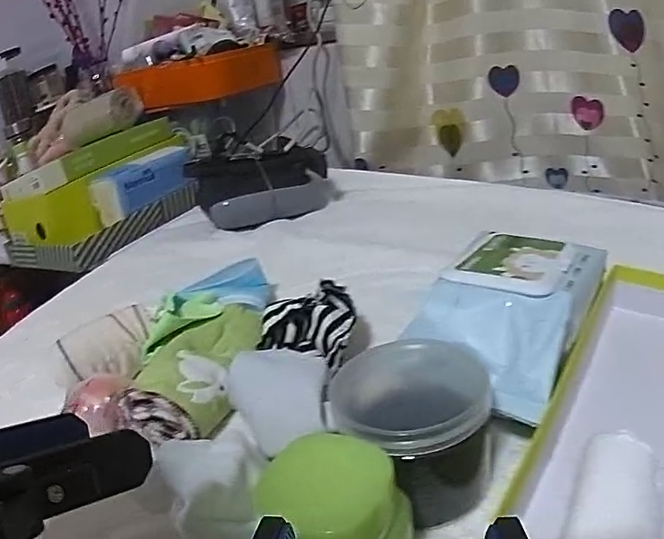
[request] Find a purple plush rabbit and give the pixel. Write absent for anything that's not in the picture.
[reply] absent
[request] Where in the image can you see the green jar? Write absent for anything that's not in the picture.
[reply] x=337, y=520
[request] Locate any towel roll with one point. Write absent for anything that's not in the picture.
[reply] x=609, y=502
